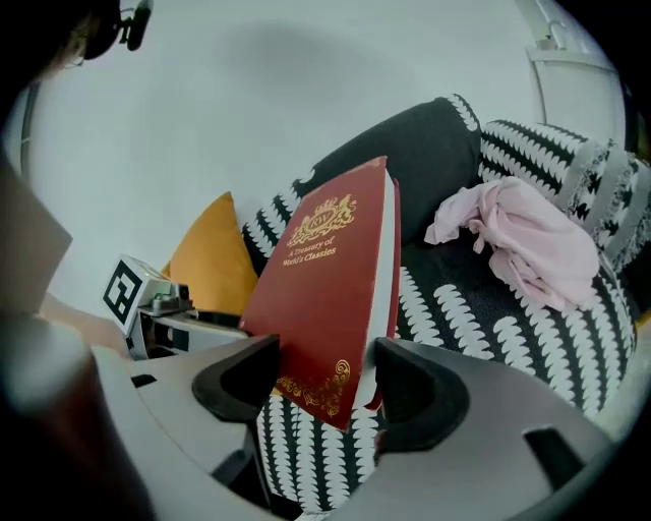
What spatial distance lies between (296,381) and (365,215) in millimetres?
126

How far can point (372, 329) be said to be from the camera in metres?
0.077

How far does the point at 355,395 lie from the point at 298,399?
40mm

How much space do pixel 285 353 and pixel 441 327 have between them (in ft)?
0.835

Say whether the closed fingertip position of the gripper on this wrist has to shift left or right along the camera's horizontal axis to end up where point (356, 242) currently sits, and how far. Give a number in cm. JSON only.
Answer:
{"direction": "right", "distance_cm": 2.8}

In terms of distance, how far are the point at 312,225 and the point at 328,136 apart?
337 millimetres

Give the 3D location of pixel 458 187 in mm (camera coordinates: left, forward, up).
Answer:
(-340, 303, 197)

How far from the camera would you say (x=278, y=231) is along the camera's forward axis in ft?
1.257

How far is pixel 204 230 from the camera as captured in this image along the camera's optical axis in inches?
12.57

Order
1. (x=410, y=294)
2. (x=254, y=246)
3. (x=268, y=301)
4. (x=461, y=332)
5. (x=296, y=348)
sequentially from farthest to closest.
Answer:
(x=254, y=246) → (x=410, y=294) → (x=461, y=332) → (x=268, y=301) → (x=296, y=348)

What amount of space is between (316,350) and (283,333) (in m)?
0.032

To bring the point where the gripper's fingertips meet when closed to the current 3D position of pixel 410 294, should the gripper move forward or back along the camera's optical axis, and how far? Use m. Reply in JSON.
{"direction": "forward", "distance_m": 0.188}

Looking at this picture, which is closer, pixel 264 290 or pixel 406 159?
pixel 264 290

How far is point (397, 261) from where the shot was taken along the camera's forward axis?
0.351ft

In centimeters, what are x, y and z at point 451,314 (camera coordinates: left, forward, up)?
(-21.3, 21.4, -8.8)

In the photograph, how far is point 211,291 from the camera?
0.961 ft

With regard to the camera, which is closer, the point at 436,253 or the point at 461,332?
the point at 461,332

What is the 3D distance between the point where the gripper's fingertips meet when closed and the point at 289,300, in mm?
34

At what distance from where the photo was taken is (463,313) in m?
0.201

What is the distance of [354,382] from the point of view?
64mm

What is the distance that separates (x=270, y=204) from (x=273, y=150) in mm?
142

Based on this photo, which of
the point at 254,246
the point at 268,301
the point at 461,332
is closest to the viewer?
the point at 268,301

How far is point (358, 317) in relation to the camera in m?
0.081

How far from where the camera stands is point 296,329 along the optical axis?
0.100 meters

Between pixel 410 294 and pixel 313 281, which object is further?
pixel 410 294

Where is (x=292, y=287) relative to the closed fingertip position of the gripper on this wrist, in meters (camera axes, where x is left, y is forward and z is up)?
(0.020, 0.012, 0.034)

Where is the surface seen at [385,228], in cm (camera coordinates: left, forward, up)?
(-4.2, 10.6, 2.5)
